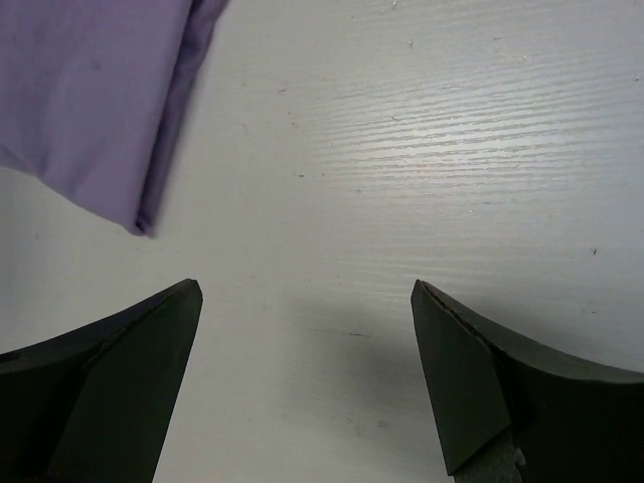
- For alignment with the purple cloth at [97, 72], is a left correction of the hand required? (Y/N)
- Y
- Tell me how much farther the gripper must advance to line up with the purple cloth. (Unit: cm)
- 19 cm
